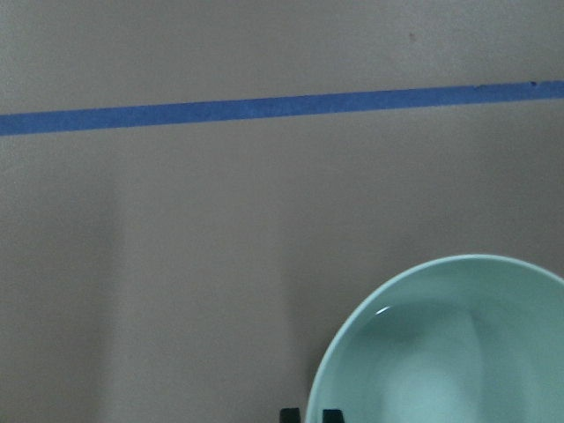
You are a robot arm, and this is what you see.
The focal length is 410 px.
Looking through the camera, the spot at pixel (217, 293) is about 6.8 inches away.
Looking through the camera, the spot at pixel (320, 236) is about 7.1 inches away.
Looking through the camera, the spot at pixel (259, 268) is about 6.9 inches away.
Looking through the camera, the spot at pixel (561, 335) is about 6.4 inches away.
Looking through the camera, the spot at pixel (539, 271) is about 6.4 inches away.
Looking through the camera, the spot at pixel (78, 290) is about 6.7 inches away.
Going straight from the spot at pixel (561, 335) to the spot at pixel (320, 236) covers 4.1 inches.
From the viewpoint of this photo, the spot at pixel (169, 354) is 6.6 inches away.
